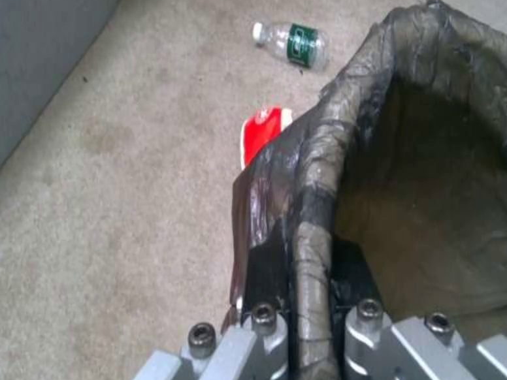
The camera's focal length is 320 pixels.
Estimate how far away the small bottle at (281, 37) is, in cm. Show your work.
Real size ≈ 18.0 cm
Edge pixels: (253, 28), (327, 53)
Apparent size = √((327 - 253)² + (53 - 28)²) = 78 px
Distance from the camera = focal length · real size / apparent size = 320 · 18.0 / 78 = 73.8 cm
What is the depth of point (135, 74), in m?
0.68
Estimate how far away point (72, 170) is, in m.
0.54
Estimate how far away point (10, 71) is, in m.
0.53
